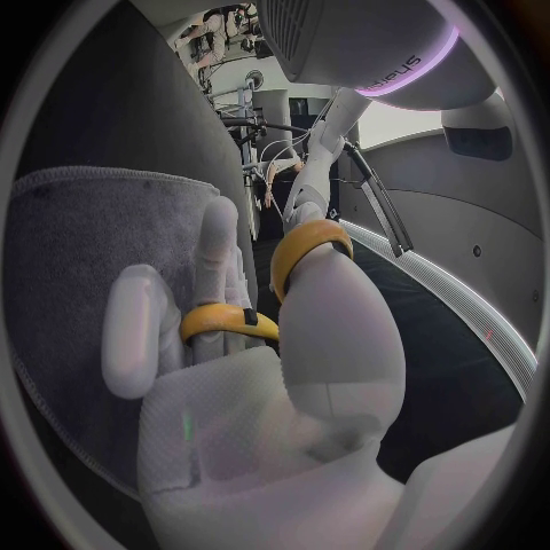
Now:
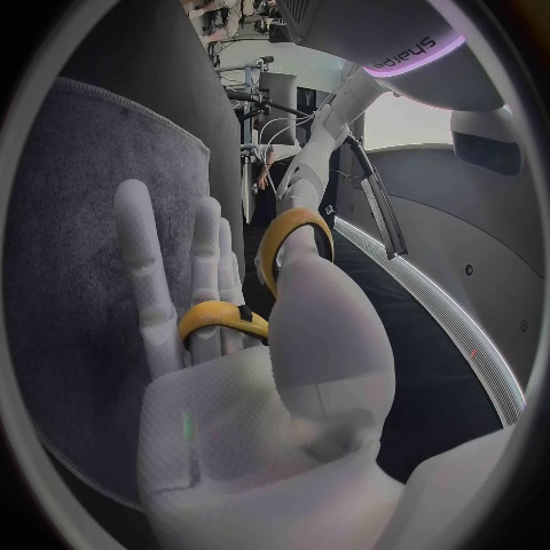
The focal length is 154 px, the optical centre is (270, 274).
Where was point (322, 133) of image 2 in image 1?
[320, 150]
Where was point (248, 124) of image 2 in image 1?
[246, 147]
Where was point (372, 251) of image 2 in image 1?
[380, 248]
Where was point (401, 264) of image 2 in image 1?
[410, 257]
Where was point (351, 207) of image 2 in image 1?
[354, 208]
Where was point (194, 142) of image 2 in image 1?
[205, 188]
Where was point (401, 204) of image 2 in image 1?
[403, 197]
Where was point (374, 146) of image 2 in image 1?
[370, 144]
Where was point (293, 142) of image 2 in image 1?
[292, 156]
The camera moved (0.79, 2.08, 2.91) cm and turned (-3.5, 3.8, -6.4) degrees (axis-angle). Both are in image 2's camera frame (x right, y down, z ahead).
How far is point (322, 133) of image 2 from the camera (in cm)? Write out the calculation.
Same point in image 1: (320, 150)
Lens distortion: too large to triangulate
Depth by eye ≈ 36.9 cm
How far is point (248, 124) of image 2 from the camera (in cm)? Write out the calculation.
Same point in image 1: (246, 147)
Lens distortion: too large to triangulate
Depth by eye ≈ 102.5 cm
